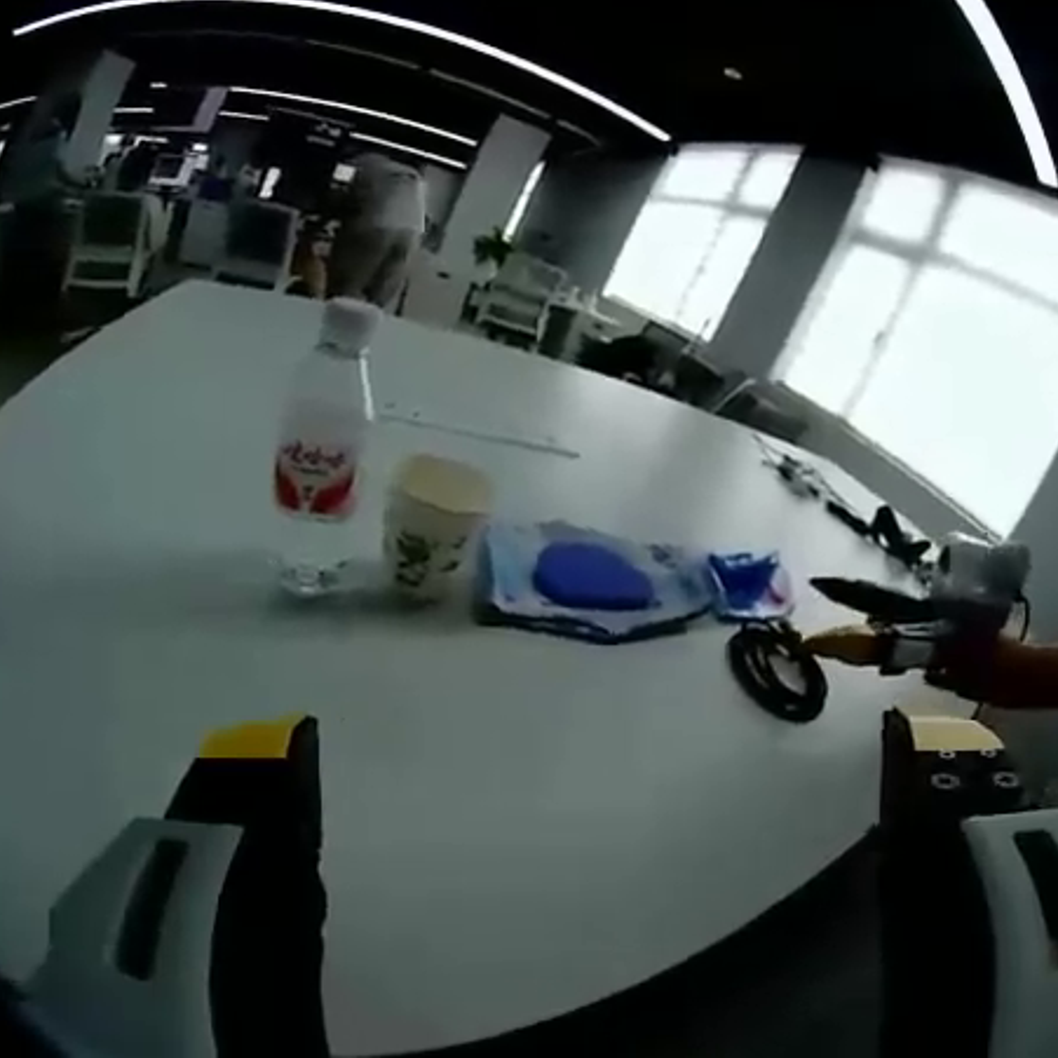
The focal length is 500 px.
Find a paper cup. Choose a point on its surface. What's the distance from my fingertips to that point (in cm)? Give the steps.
Where the fingertips would meet: pixel (576, 702), depth ≈ 12.4 cm
Paper cup: pixel (439, 496), depth ≈ 29.0 cm
Forward = object depth - fingertip depth = 29.0 - 12.4 = 16.6 cm
Right of the fingertips ≈ -8.5 cm
Down from the fingertips ≈ -5.9 cm
Straight-line distance = √(forward² + right² + down²) = √(16.6² + (-8.5)² + (-5.9)²) = 19.6 cm
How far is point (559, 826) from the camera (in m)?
0.213
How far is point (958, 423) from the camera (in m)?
1.875
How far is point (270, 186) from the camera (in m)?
2.159
